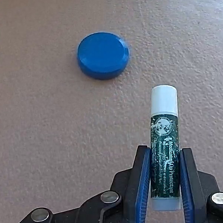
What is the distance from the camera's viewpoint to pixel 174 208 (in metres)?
0.100

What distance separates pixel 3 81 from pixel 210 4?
0.284m

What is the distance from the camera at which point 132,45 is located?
230 millimetres

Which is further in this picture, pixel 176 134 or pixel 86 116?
pixel 86 116

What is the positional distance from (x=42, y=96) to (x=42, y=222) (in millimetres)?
140

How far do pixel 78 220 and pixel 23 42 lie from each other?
0.650 feet

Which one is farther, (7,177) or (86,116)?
(86,116)

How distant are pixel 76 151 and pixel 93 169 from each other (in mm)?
20

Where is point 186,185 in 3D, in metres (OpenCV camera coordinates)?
(0.030, 0.031, 0.087)

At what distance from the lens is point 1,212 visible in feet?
0.504

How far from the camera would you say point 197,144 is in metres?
0.192

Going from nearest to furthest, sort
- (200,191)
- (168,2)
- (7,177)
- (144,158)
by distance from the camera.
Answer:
(200,191)
(144,158)
(7,177)
(168,2)

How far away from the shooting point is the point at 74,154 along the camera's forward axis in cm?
18.0

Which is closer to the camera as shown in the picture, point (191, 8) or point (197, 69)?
point (197, 69)

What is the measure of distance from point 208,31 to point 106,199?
24.8 cm

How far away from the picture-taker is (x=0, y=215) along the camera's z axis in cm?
15.2

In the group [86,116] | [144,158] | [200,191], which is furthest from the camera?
[86,116]

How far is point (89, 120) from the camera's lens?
7.59 inches

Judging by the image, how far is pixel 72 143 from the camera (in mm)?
183

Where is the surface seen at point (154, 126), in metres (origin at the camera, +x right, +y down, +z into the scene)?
(0.023, 0.008, 0.120)

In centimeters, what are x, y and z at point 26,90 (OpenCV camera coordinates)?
(-7.8, -1.7, 19.8)

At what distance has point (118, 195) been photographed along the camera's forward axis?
83mm

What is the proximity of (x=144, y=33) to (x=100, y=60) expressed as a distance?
0.071m
